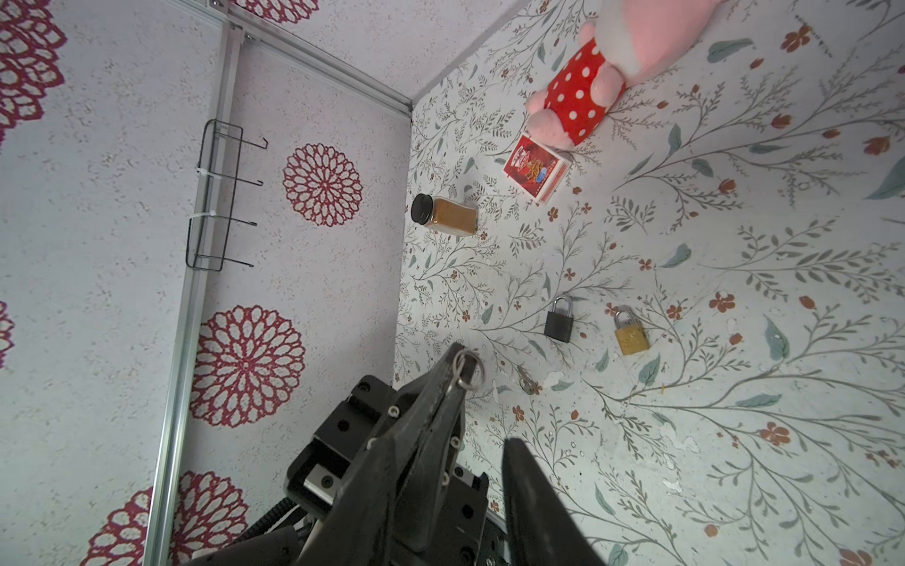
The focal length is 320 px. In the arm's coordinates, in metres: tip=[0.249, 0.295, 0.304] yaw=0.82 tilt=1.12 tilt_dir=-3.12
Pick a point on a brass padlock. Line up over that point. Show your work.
Brass padlock: at (632, 335)
Spot straight below the gripper: (736, 391)
Gap right in the image ≈ -0.068 m
Gap up in the image ≈ 0.046 m
Image right, in the arm's axes = (cos(yaw), sin(yaw)) = (cos(0.82), sin(0.82)) = (0.682, 0.731)
Image up, in the arm's axes = (-sin(yaw), cos(yaw)) = (-0.731, 0.682)
Move = gap right · image right + gap up · image up = -0.068 · (0.682, 0.731) + 0.046 · (-0.731, 0.682) = (-0.080, -0.018) m
New position = tip + move = (0.249, 0.295) + (-0.080, -0.018) = (0.169, 0.277) m
Length of the move = √((-0.080)² + (-0.018)²) = 0.082 m
Lined up to begin with (within 0.02 m)? 0.082 ≥ 0.02, so no
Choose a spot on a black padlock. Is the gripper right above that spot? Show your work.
Black padlock: at (557, 323)
Spot straight below the gripper: (736, 391)
Gap right in the image ≈ -0.149 m
Gap up in the image ≈ 0.063 m
Image right, in the arm's axes = (cos(yaw), sin(yaw)) = (cos(0.82), sin(0.82)) = (0.682, 0.731)
Image up, in the arm's axes = (-sin(yaw), cos(yaw)) = (-0.731, 0.682)
Move = gap right · image right + gap up · image up = -0.149 · (0.682, 0.731) + 0.063 · (-0.731, 0.682) = (-0.148, -0.066) m
New position = tip + move = (0.249, 0.295) + (-0.148, -0.066) = (0.101, 0.229) m
Length of the move = √((-0.148)² + (-0.066)²) = 0.162 m
Lined up (within 0.02 m)? 0.162 ≥ 0.02, so no
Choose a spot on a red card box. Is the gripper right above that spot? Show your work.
Red card box: at (537, 169)
Spot straight below the gripper: (736, 391)
Gap right in the image ≈ -0.153 m
Gap up in the image ≈ 0.252 m
Image right, in the arm's axes = (cos(yaw), sin(yaw)) = (cos(0.82), sin(0.82)) = (0.682, 0.731)
Image up, in the arm's axes = (-sin(yaw), cos(yaw)) = (-0.731, 0.682)
Move = gap right · image right + gap up · image up = -0.153 · (0.682, 0.731) + 0.252 · (-0.731, 0.682) = (-0.289, 0.060) m
New position = tip + move = (0.249, 0.295) + (-0.289, 0.060) = (-0.040, 0.355) m
Length of the move = √((-0.289)² + 0.060²) = 0.295 m
Lined up (within 0.02 m)? 0.295 ≥ 0.02, so no
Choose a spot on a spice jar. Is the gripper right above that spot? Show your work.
Spice jar: at (448, 219)
Spot straight below the gripper: (736, 391)
Gap right in the image ≈ -0.289 m
Gap up in the image ≈ 0.223 m
Image right, in the arm's axes = (cos(yaw), sin(yaw)) = (cos(0.82), sin(0.82)) = (0.682, 0.731)
Image up, in the arm's axes = (-sin(yaw), cos(yaw)) = (-0.731, 0.682)
Move = gap right · image right + gap up · image up = -0.289 · (0.682, 0.731) + 0.223 · (-0.731, 0.682) = (-0.360, -0.059) m
New position = tip + move = (0.249, 0.295) + (-0.360, -0.059) = (-0.111, 0.236) m
Length of the move = √((-0.360)² + (-0.059)²) = 0.365 m
Lined up (within 0.02 m)? 0.365 ≥ 0.02, so no
